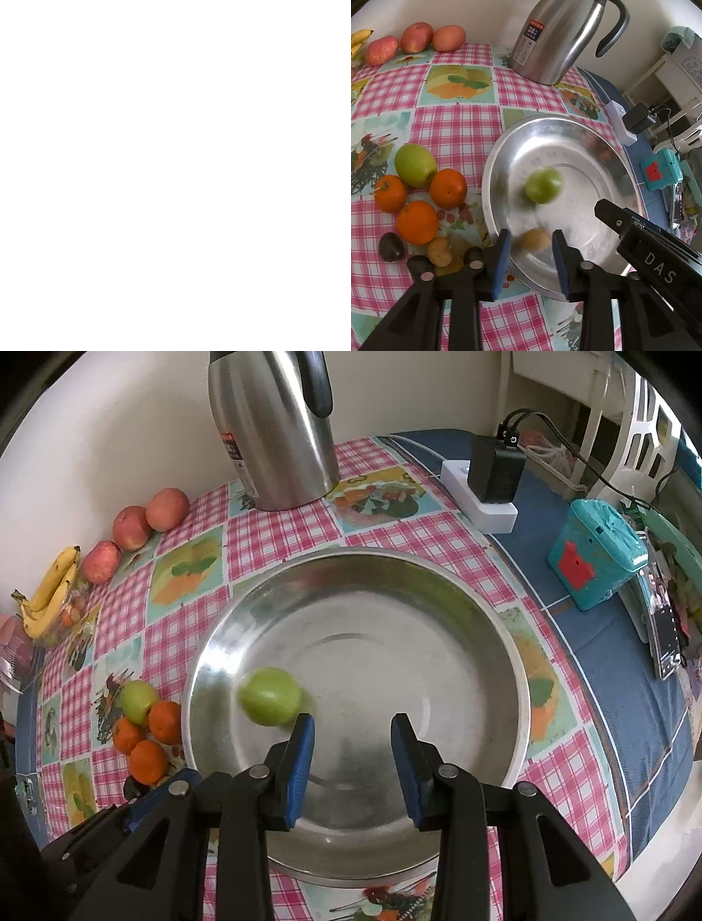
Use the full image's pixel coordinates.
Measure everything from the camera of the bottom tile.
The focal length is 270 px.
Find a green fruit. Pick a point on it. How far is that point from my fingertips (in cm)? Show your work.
Where the fingertips would meet: at (351, 727), depth: about 12.9 cm
Green fruit: at (269, 696), depth: about 16.4 cm
Ahead = object depth - fingertip depth = 16.4 - 12.9 = 3.5 cm
Right of the fingertips: about -5.2 cm
Down from the fingertips: about -0.9 cm
Straight-line distance = sqrt(ahead^2 + right^2 + down^2) = sqrt(3.5^2 + (-5.2)^2 + (-0.9)^2) = 6.3 cm
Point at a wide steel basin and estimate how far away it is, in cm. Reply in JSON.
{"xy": [482, 632], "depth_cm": 16.9}
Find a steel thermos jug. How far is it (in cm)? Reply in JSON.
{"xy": [275, 428], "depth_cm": 19.6}
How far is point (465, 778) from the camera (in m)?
0.071
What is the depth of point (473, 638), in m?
0.175
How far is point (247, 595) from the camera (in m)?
0.200
